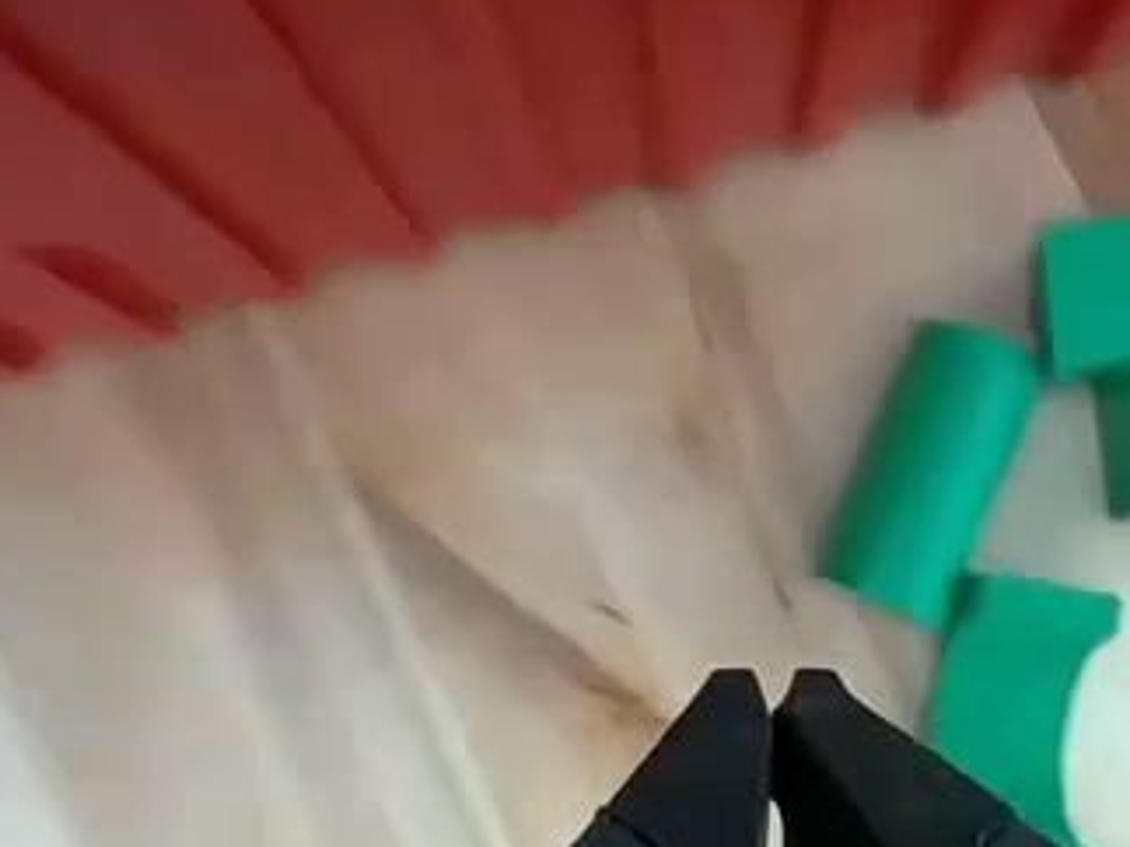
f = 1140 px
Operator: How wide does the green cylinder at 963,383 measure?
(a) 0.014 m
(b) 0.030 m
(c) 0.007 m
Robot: b
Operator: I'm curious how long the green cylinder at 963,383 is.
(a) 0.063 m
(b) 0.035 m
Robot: a
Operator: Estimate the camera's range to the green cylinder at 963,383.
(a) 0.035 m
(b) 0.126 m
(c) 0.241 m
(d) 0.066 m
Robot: c
